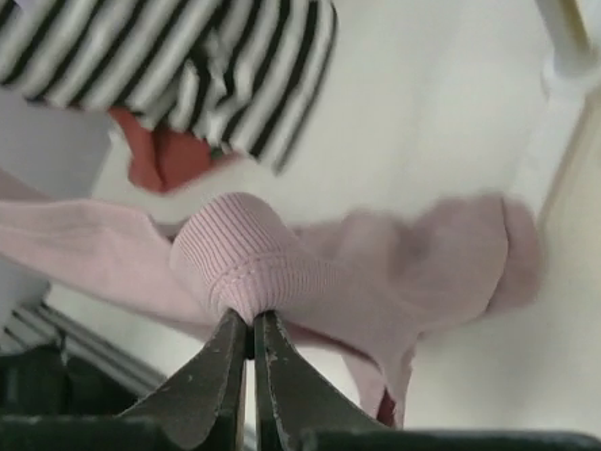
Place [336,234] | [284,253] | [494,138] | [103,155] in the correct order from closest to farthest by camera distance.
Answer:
[284,253]
[494,138]
[336,234]
[103,155]

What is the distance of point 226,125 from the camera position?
61.1 cm

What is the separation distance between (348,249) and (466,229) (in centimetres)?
10.8

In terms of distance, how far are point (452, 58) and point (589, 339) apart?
0.980 ft

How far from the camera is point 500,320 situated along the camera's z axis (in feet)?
1.435

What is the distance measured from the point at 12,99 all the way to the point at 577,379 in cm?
80.5

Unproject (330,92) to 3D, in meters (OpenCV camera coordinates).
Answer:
(0.034, -0.154, 0.625)

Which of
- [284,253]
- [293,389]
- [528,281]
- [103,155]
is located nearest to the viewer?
[293,389]

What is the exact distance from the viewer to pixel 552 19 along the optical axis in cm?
39.9

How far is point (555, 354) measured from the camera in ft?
1.336

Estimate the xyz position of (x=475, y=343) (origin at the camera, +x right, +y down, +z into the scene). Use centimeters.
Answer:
(14.3, 9.6, 44.0)

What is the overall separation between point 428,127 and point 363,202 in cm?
9.7

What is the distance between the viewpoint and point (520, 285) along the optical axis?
1.398ft

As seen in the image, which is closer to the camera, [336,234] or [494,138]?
[494,138]

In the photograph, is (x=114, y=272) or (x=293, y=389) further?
(x=114, y=272)

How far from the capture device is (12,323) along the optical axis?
830 mm

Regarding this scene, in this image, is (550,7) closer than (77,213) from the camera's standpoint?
No

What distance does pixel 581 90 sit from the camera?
440mm

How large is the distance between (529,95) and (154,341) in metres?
0.488

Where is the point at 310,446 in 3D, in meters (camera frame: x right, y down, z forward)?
(0.001, 0.014, 0.034)

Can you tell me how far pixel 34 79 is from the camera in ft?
1.845

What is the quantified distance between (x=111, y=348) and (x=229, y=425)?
2.199 ft

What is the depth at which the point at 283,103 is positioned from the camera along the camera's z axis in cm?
62.2
